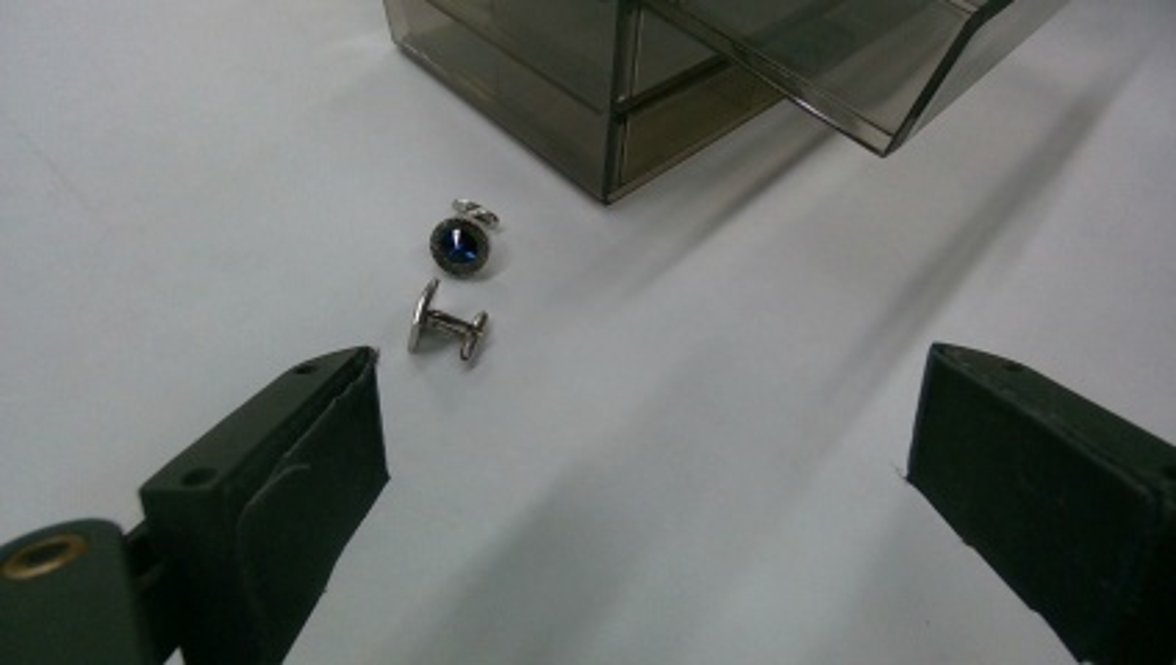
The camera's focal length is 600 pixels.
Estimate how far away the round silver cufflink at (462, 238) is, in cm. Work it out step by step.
Physical span ~ 1.7 cm
Edge pixels: (436, 225), (488, 251)
Apparent span = sqrt((488 - 436)**2 + (251 - 225)**2) = 58 px
Depth = focal length * physical span / apparent span = 600 * 1.7 / 58 = 17.6 cm
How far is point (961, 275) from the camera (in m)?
0.201
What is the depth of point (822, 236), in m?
0.207
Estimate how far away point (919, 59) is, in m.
0.113
